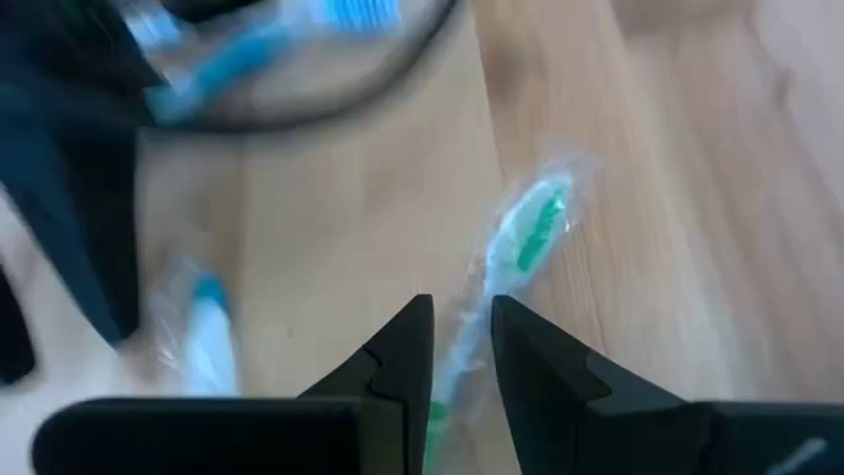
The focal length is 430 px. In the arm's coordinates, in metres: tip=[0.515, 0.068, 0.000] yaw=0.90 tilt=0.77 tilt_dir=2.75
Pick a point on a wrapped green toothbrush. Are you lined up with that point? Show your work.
Wrapped green toothbrush: pixel (521, 238)
Spot straight below the gripper: (468, 317)
Error right in the image: about 0.016 m
Error up in the image: about 0.022 m
Image right, in the arm's axes = (cos(yaw), sin(yaw)) = (cos(0.90), sin(0.90)) = (0.622, 0.783)
Image up, in the arm's axes = (-sin(yaw), cos(yaw)) = (-0.783, 0.622)
Move = error right * image right + error up * image up = 0.016 * (0.622, 0.783) + 0.022 * (-0.783, 0.622) = (-0.007, 0.026) m
Target = tip + move = (0.515, 0.068) + (-0.007, 0.026) = (0.508, 0.094) m
Distance to move = sqrt((-0.007)^2 + 0.026^2) = 0.027 m
Lined up (within 0.02 m)? 0.027 >= 0.02, so no
